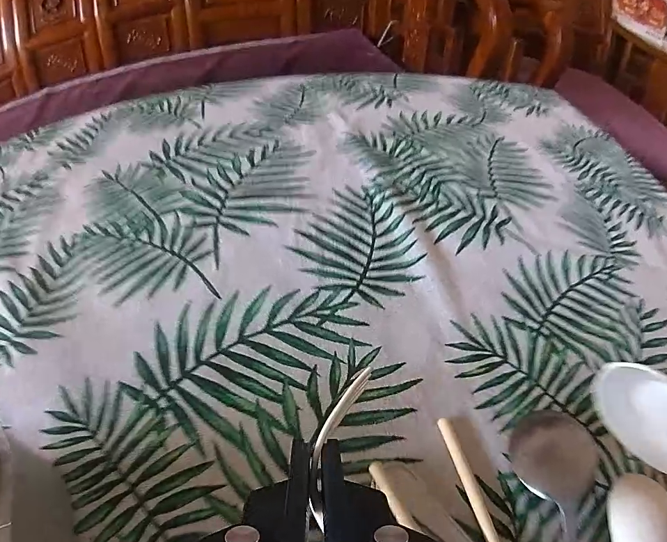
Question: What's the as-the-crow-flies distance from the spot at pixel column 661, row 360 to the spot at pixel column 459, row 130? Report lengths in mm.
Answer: Approx. 271 millimetres.

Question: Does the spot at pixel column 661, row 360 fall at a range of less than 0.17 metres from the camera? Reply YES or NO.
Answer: NO.

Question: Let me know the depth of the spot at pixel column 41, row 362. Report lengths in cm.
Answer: Approx. 18.9 centimetres.

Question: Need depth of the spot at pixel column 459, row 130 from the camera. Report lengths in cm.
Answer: Approx. 38.8 centimetres.

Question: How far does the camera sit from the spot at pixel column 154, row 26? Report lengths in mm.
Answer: Approx. 864 millimetres.

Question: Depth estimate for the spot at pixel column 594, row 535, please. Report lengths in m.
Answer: Approx. 0.141 metres.

